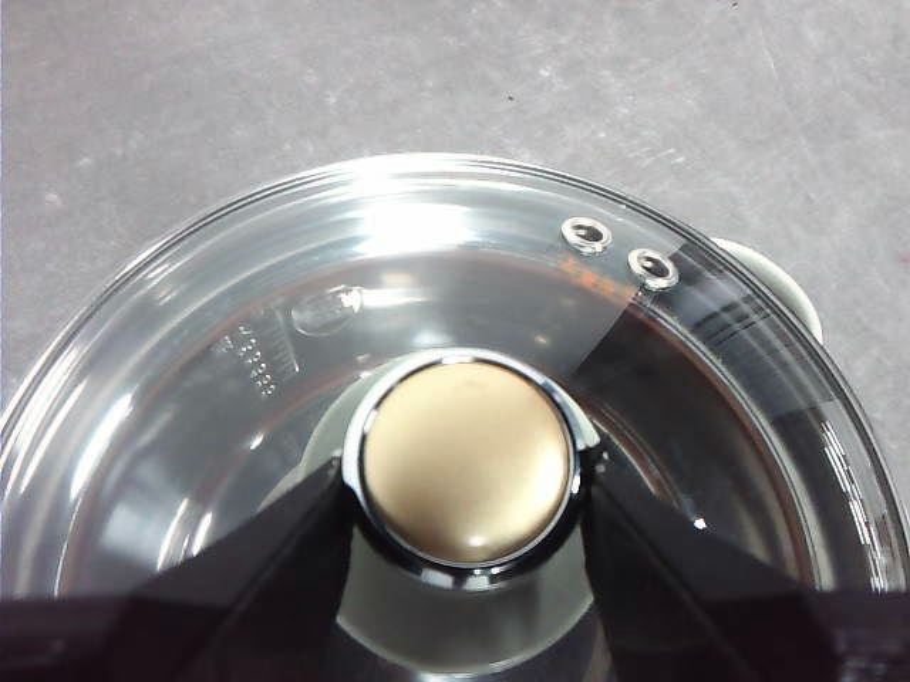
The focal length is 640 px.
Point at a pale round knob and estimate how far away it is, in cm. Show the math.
Pixel: (465, 448)
Endpoints: (363, 462), (570, 462)
Apparent span = 570 − 363 = 207 px
True span ≈ 3.6 cm
Distance from the camera = focal length × true span / apparent span = 640 × 3.6 / 207 = 11.1 cm
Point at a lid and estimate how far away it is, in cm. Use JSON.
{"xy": [165, 418], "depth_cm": 17.0}
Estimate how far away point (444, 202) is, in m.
0.19
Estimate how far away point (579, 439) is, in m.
0.12
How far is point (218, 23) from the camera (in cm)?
46.7
